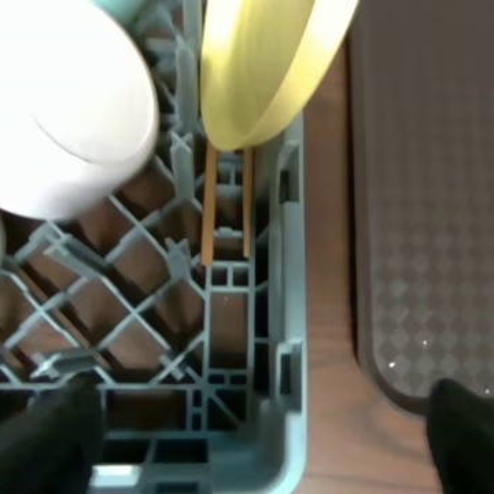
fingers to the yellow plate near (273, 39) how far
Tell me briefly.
Looks like 9 inches.

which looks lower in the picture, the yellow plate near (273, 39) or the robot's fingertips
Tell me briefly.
The robot's fingertips are lower in the picture.

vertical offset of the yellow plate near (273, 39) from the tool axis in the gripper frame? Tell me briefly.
You'd move 3 inches up.

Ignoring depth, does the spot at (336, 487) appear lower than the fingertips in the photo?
Yes.

